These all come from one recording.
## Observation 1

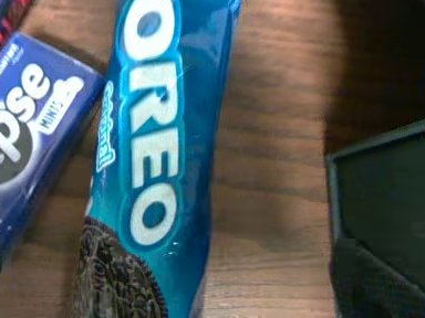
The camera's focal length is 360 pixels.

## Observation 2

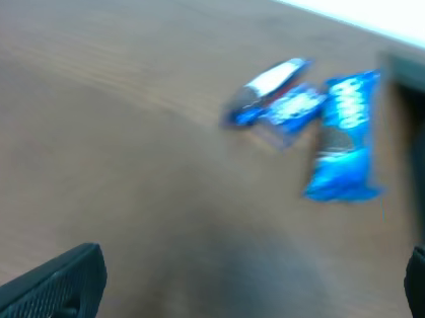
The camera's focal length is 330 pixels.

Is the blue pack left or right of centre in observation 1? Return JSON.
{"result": "left"}
